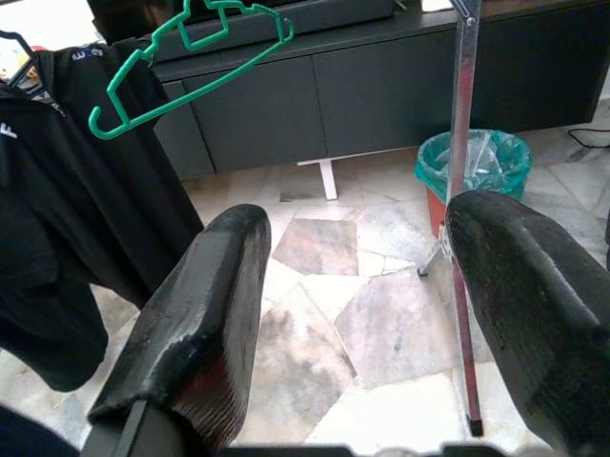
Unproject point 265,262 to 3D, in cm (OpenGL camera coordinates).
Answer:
(-1.1, -1.0, -9.6)

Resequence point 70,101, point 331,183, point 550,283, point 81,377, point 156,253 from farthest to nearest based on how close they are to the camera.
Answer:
point 331,183, point 81,377, point 156,253, point 70,101, point 550,283

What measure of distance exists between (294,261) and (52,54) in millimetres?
729

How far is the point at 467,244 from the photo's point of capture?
9.1 cm

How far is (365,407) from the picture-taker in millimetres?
748

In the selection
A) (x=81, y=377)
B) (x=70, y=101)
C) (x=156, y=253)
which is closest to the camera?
(x=70, y=101)

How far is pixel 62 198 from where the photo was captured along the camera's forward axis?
1.740 ft

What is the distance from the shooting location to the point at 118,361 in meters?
0.061

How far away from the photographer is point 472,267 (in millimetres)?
90

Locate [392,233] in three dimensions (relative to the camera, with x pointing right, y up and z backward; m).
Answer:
(0.236, -0.031, -1.081)

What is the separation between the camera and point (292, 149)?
1093 mm

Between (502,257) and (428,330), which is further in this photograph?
(428,330)

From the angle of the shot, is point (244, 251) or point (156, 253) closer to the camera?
point (244, 251)

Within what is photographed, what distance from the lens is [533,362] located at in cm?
6.7

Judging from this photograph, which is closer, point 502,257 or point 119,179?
point 502,257

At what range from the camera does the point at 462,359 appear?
0.653 m

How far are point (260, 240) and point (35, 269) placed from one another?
1.882 ft

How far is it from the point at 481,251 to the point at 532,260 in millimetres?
17

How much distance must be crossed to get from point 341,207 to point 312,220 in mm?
105

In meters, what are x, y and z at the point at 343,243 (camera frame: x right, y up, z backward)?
(0.099, -0.059, -1.089)

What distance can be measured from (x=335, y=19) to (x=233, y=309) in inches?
43.21

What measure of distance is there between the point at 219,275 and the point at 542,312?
2.14 inches

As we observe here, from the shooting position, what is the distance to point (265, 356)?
871 mm
